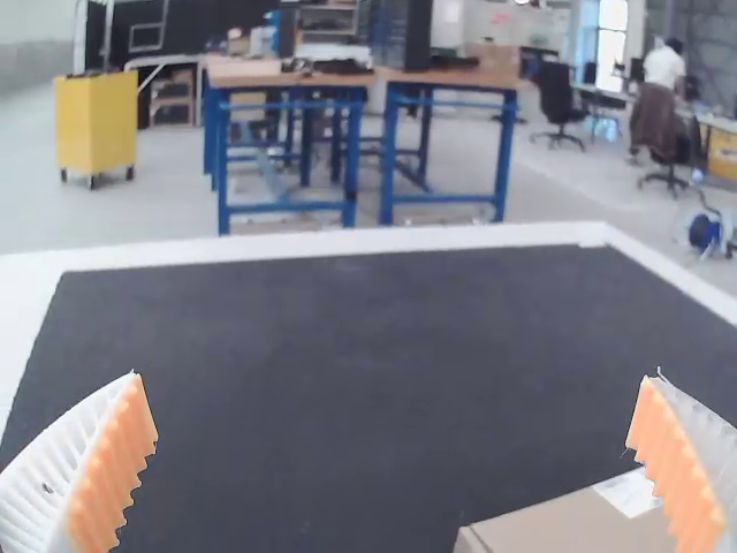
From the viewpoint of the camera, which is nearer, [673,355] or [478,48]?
[673,355]

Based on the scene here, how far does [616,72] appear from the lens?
7.375 meters

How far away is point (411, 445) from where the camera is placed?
57.0cm

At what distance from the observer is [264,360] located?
27.37 inches

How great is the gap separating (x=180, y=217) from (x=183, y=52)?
13.436 ft

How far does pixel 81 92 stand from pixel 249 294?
4.145m

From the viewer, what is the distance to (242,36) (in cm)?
504.2

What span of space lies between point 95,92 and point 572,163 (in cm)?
455.5

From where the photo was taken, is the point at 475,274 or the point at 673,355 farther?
the point at 475,274

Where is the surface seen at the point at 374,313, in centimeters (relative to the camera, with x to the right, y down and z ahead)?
(-2.9, 3.4, 83.3)

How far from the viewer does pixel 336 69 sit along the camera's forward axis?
301.4cm

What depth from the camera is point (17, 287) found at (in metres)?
0.820

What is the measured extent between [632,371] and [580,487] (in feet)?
0.818

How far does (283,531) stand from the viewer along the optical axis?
1.473 feet

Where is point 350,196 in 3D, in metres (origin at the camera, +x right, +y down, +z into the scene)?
(-0.244, -0.478, 3.302)

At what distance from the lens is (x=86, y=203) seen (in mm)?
3984

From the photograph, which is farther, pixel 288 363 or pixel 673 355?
pixel 673 355

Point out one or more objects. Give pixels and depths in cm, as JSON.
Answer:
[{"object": "box", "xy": [576, 524], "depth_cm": 35.1}]
